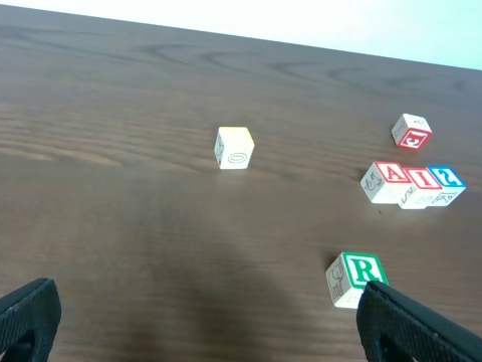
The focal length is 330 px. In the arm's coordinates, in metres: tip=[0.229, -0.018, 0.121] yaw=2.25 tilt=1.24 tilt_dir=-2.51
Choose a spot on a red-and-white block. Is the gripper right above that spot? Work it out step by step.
Red-and-white block: at (426, 189)
Going straight down, the gripper lands: below the picture
Offset right in the picture ≈ 0.230 m
Offset up in the picture ≈ 0.173 m
Picture right, in the arm's axes = (cos(yaw), sin(yaw)) = (cos(2.25), sin(2.25)) = (-0.628, 0.778)
Picture up, in the arm's axes = (-sin(yaw), cos(yaw)) = (-0.778, -0.628)
Move = offset right × picture right + offset up × picture up = 0.230 × (-0.628, 0.778) + 0.173 × (-0.778, -0.628) = (-0.279, 0.070) m
Target = tip + move = (0.229, -0.018) + (-0.279, 0.070) = (-0.050, 0.052) m
Distance to move = √((-0.279)² + 0.070²) = 0.288 m
Lined up (within 0.02 m)? 0.288 ≥ 0.02, so no
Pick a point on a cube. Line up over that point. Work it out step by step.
Cube: at (410, 131)
Going straight down, the gripper lands: below the picture
Offset right in the picture ≈ 0.262 m
Offset up in the picture ≈ 0.275 m
Picture right, in the arm's axes = (cos(yaw), sin(yaw)) = (cos(2.25), sin(2.25)) = (-0.628, 0.778)
Picture up, in the arm's axes = (-sin(yaw), cos(yaw)) = (-0.778, -0.628)
Move = offset right × picture right + offset up × picture up = 0.262 × (-0.628, 0.778) + 0.275 × (-0.778, -0.628) = (-0.378, 0.031) m
Target = tip + move = (0.229, -0.018) + (-0.378, 0.031) = (-0.149, 0.013) m
Distance to move = √((-0.378)² + 0.031²) = 0.379 m
Lined up before moving (within 0.02 m)? 0.379 ≥ 0.02, so no
